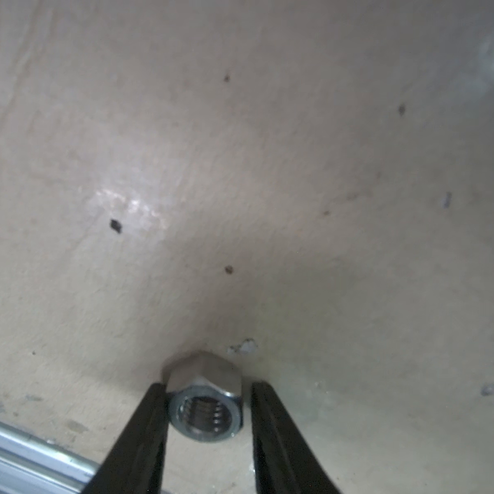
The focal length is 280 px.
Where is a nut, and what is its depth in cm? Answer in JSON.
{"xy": [205, 381], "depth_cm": 8.5}
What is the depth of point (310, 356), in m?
0.091
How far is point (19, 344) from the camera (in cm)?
10.3
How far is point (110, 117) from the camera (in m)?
0.072
